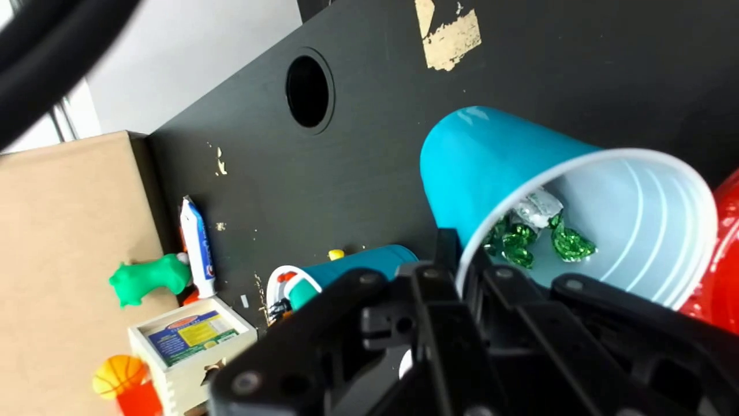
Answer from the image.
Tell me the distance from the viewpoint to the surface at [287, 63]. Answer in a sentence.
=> It's about 452 mm away.
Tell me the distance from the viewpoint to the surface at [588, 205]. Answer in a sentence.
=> It's about 202 mm away.
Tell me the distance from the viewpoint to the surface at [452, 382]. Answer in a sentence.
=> It's about 76 mm away.
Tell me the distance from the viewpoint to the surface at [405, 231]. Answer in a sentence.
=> It's about 390 mm away.
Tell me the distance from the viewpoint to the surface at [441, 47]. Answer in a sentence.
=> It's about 321 mm away.
